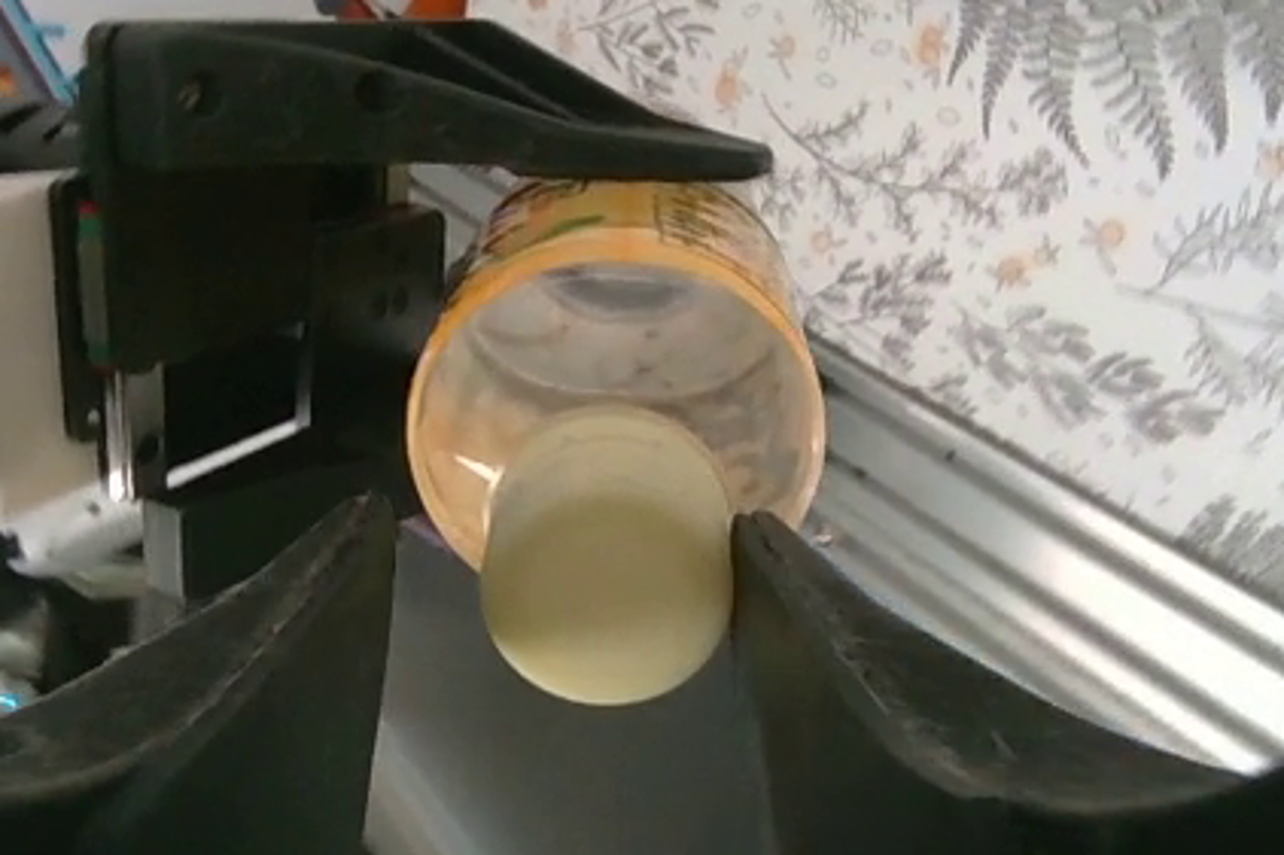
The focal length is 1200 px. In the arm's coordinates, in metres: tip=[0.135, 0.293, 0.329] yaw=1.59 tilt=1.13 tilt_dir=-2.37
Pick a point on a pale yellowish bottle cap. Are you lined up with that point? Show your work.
Pale yellowish bottle cap: pixel (610, 555)
Where the gripper would land if it went straight down: (557, 526)
Offset right in the image ≈ 0.015 m
Offset up in the image ≈ 0.001 m
Image right, in the arm's axes = (cos(yaw), sin(yaw)) = (cos(1.59), sin(1.59)) = (-0.019, 1.000)
Image up, in the arm's axes = (-sin(yaw), cos(yaw)) = (-1.000, -0.019)
Move = offset right * image right + offset up * image up = 0.015 * (-0.019, 1.000) + 0.001 * (-1.000, -0.019) = (-0.001, 0.015) m
Goal = tip + move = (0.135, 0.293) + (-0.001, 0.015) = (0.134, 0.308) m
Length of the move = sqrt((-0.001)^2 + 0.015^2) = 0.015 m
Lined up (within 0.02 m)? 0.015 < 0.02, so yes
